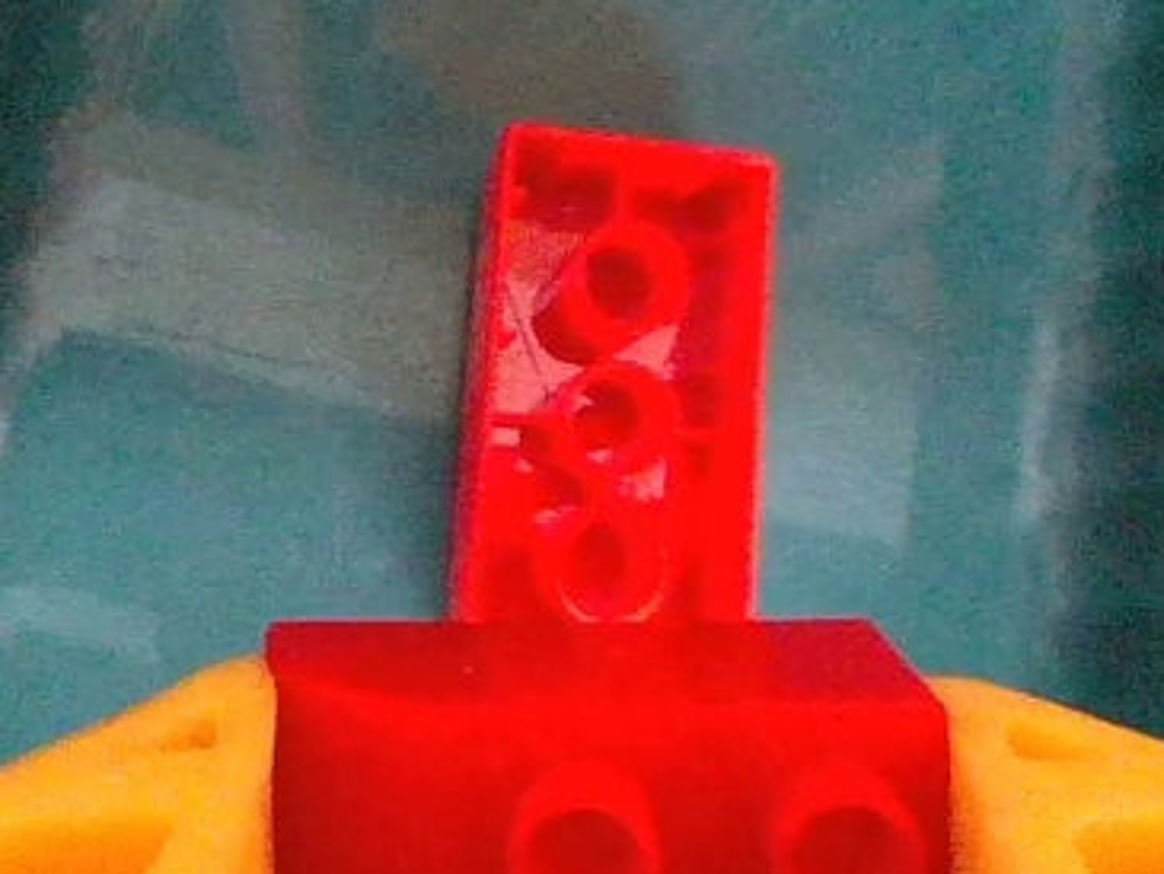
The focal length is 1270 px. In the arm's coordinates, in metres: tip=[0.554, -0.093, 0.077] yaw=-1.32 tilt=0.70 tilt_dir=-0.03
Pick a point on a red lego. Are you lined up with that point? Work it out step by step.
Red lego: at (601, 843)
Where the gripper would land if lowered vertically: (599, 747)
Gap right in the picture ≈ -0.005 m
Gap up in the picture ≈ -0.003 m
Picture right, in the arm's axes = (cos(yaw), sin(yaw)) = (cos(-1.32), sin(-1.32)) = (0.248, -0.969)
Picture up, in the arm's axes = (-sin(yaw), cos(yaw)) = (0.969, 0.248)
Move = gap right * picture right + gap up * picture up = -0.005 * (0.248, -0.969) + (-0.003) * (0.969, 0.248) = (-0.004, 0.004) m
Target = tip + move = (0.554, -0.093) + (-0.004, 0.004) = (0.550, -0.089) m
Length of the move = sqrt((-0.004)^2 + 0.004^2) = 0.006 m
Lined up (within 0.02 m)? 0.006 < 0.02, so yes
